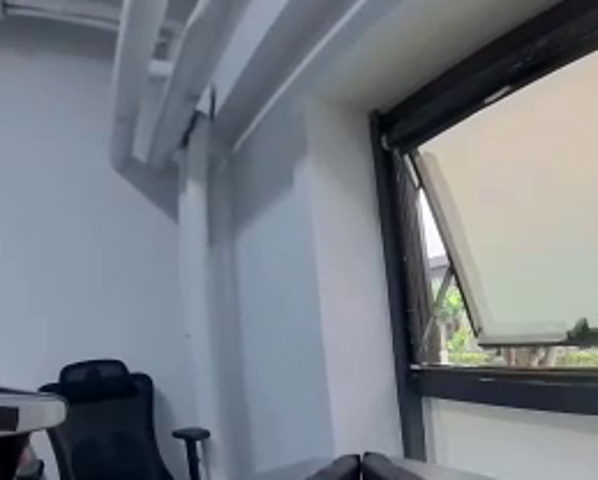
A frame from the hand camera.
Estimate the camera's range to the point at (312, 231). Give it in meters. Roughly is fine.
0.96 m
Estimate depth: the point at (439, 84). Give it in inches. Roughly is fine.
37 in
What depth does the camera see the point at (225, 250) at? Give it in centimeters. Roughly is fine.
160 cm
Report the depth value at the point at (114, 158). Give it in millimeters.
1686 mm
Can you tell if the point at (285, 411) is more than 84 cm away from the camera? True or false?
true
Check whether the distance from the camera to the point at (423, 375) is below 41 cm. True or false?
false
